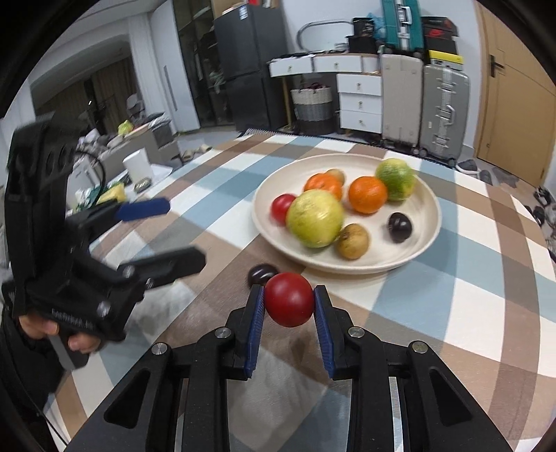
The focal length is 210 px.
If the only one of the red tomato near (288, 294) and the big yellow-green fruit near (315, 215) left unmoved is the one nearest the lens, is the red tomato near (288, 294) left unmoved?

yes

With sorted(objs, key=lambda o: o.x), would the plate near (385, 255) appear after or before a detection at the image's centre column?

after

